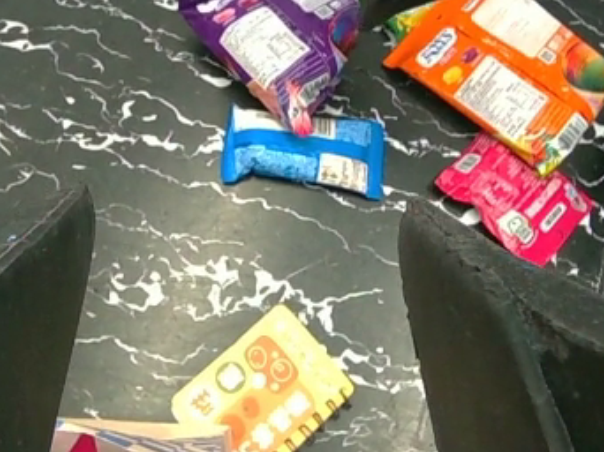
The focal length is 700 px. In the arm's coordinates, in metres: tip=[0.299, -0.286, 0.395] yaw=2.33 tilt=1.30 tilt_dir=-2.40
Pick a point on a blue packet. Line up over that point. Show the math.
Blue packet: pixel (339, 154)
Going straight down, the gripper lands at: (214, 369)
Error right in the picture ≈ 0.093 m
Error up in the picture ≈ 0.161 m
Picture right, in the arm's axes = (cos(yaw), sin(yaw)) = (cos(2.33), sin(2.33)) = (-0.688, 0.725)
Picture up, in the arm's axes = (-sin(yaw), cos(yaw)) = (-0.725, -0.688)
Move = error right · picture right + error up · picture up = 0.093 · (-0.688, 0.725) + 0.161 · (-0.725, -0.688) = (-0.181, -0.043) m
New position = tip + move = (0.299, -0.286) + (-0.181, -0.043) = (0.118, -0.329) m
Length of the move = √((-0.181)² + (-0.043)²) = 0.186 m
Already lined up (within 0.02 m)? 0.186 ≥ 0.02, so no
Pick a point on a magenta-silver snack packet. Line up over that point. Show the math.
Magenta-silver snack packet: pixel (281, 30)
Going straight down, the gripper lands at: (214, 369)
Error right in the picture ≈ 0.045 m
Error up in the picture ≈ 0.244 m
Picture right, in the arm's axes = (cos(yaw), sin(yaw)) = (cos(2.33), sin(2.33)) = (-0.688, 0.725)
Picture up, in the arm's axes = (-sin(yaw), cos(yaw)) = (-0.725, -0.688)
Move = error right · picture right + error up · picture up = 0.045 · (-0.688, 0.725) + 0.244 · (-0.725, -0.688) = (-0.208, -0.135) m
New position = tip + move = (0.299, -0.286) + (-0.208, -0.135) = (0.091, -0.421) m
Length of the move = √((-0.208)² + (-0.135)²) = 0.248 m
Already lined up (within 0.02 m)? 0.248 ≥ 0.02, so no
